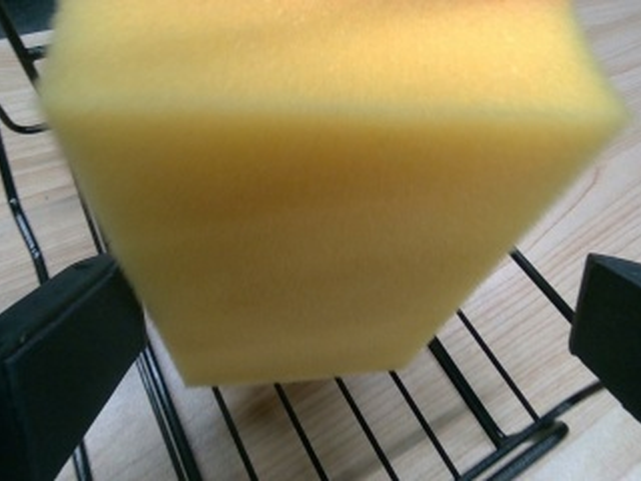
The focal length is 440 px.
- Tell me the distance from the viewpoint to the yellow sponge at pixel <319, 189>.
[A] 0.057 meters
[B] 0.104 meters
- [A] 0.057 meters
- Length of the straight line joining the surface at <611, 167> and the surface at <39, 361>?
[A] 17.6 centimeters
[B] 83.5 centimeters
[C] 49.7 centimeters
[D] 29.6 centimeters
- [D] 29.6 centimeters
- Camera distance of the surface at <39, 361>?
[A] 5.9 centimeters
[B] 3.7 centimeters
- [A] 5.9 centimeters
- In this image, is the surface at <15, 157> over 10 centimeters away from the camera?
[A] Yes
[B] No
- [A] Yes
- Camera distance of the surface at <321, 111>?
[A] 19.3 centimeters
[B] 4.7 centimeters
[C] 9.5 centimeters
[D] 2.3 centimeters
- [B] 4.7 centimeters
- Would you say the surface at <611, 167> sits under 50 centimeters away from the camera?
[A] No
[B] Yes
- [B] Yes
